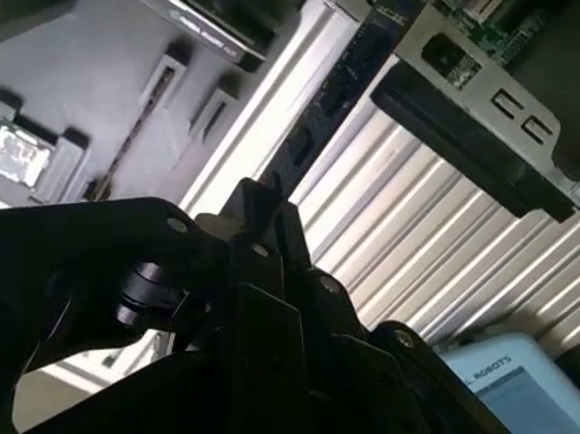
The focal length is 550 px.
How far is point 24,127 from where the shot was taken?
0.342 meters

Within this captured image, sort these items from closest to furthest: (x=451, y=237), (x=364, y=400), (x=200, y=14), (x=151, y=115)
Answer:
(x=364, y=400), (x=200, y=14), (x=151, y=115), (x=451, y=237)

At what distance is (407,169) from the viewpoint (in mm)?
383

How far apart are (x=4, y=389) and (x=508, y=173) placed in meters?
0.203

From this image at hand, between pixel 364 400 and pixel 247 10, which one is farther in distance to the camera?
pixel 247 10

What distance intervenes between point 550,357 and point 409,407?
1.447 feet

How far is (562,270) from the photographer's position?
1.411 feet

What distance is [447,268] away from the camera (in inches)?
16.66

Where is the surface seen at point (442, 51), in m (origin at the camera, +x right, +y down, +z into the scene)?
(0.048, -0.052, 0.179)

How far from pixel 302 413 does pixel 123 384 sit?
0.083 ft

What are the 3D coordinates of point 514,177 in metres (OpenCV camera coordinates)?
(0.088, -0.015, 0.224)

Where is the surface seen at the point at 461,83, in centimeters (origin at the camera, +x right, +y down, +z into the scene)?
(5.5, -4.3, 18.4)

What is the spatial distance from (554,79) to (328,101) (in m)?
0.209

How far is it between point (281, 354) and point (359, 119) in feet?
0.976

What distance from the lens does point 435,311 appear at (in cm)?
44.2

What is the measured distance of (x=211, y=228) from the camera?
0.124 meters

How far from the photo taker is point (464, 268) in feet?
1.397

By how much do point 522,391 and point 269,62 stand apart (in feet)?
1.062

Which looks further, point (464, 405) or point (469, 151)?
point (469, 151)

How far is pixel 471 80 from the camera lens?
18.3 centimetres

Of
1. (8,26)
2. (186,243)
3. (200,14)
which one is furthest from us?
(200,14)

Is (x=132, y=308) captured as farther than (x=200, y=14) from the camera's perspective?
No

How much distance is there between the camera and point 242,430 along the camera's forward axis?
65mm
